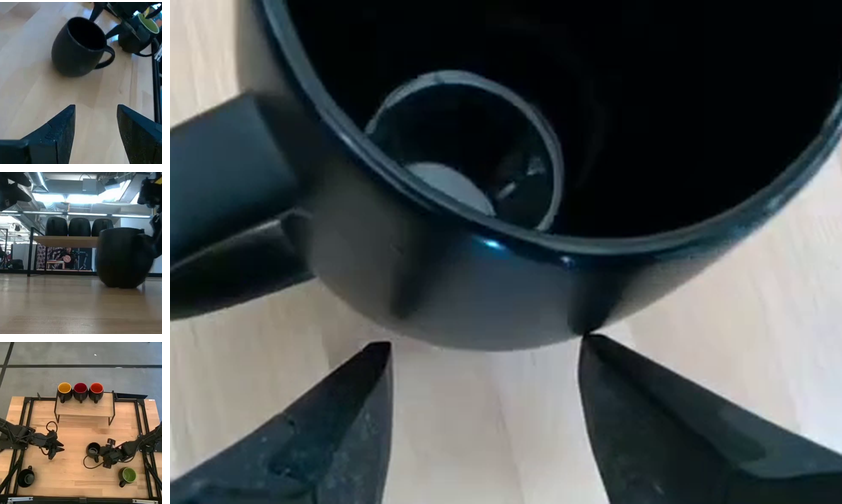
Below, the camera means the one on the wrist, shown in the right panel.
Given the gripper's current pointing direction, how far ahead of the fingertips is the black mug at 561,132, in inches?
About 2.3 inches along the axis.

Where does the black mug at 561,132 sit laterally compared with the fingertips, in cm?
Maybe 2.4 centimetres right.

